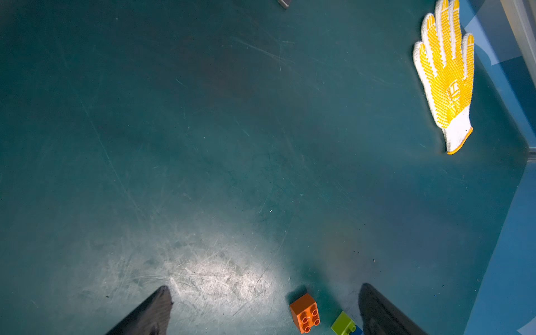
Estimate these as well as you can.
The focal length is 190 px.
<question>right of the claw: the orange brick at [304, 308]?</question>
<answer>yes</answer>
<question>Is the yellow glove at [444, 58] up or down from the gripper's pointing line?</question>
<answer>up</answer>
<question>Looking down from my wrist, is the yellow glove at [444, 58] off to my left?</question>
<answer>no</answer>
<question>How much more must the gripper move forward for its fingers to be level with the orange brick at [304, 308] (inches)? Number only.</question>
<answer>3.2</answer>
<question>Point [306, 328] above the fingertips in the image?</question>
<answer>no</answer>
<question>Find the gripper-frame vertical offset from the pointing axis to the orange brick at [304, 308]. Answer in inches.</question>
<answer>down by 6.5</answer>
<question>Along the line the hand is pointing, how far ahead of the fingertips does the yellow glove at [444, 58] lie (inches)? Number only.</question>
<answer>10.7</answer>
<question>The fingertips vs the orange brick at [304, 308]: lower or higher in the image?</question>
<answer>higher</answer>
